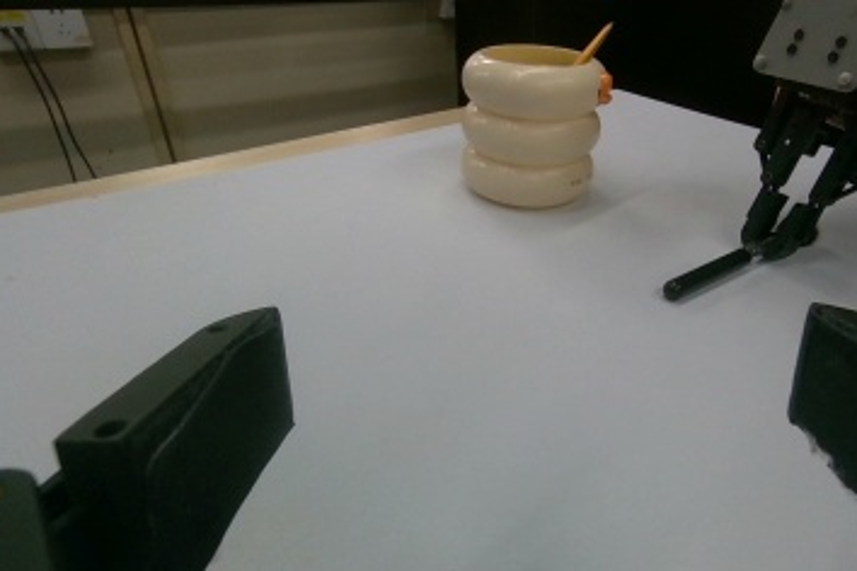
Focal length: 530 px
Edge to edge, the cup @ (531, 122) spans 9.6 centimeters.
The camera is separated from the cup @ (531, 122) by 35.1 centimeters.
